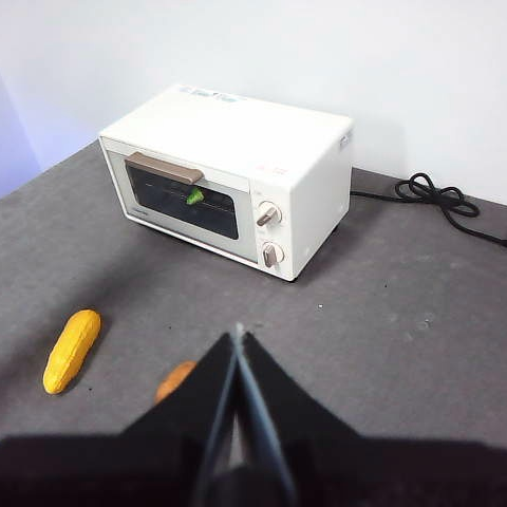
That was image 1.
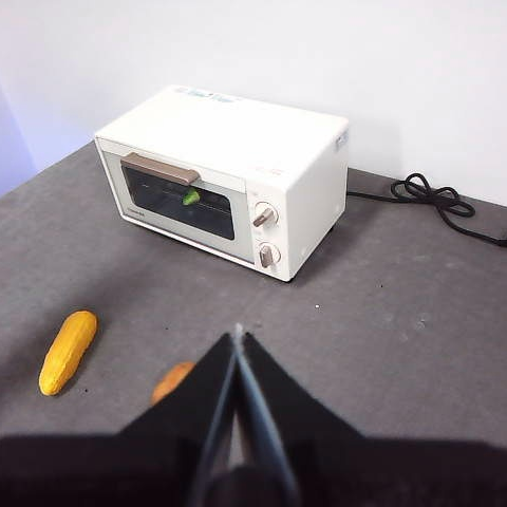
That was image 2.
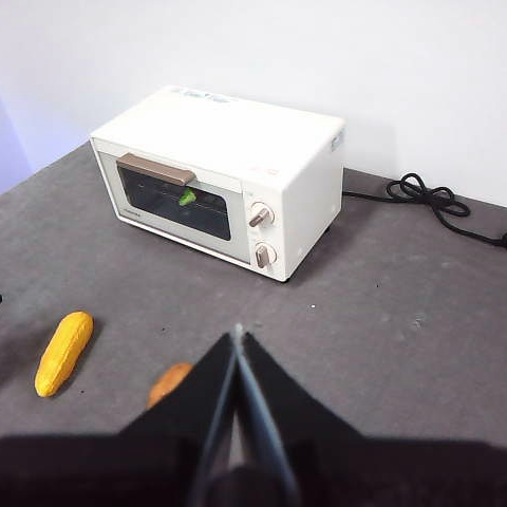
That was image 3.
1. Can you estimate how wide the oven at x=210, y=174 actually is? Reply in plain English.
Approximately 0.263 m.
